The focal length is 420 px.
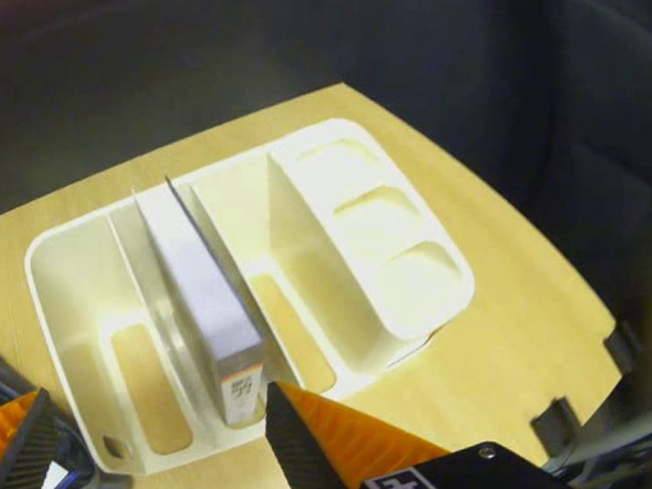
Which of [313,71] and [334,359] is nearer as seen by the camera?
[334,359]

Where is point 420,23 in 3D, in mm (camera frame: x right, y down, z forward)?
(247, -477, 715)

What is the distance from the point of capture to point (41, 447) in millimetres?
96

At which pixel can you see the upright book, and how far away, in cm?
(204, 295), 21.2 cm

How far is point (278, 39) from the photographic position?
1.865 feet

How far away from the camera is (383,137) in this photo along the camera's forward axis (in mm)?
679

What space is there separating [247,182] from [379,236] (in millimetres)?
133

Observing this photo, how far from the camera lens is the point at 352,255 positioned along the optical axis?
0.340m

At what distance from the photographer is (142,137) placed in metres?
0.569

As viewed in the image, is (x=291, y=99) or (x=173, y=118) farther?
(x=291, y=99)

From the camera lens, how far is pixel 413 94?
0.870 metres

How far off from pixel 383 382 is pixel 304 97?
575mm

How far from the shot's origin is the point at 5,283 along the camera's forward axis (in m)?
0.427

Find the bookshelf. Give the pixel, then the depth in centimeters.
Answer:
(370, 250), 34.6 centimeters

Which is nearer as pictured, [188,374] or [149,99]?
[188,374]

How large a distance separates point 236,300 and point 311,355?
0.242 meters

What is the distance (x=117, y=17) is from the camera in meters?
0.374

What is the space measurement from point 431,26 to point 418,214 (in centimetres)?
60.8

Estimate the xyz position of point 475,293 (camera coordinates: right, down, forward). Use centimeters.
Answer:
(19.9, 6.8, 49.9)
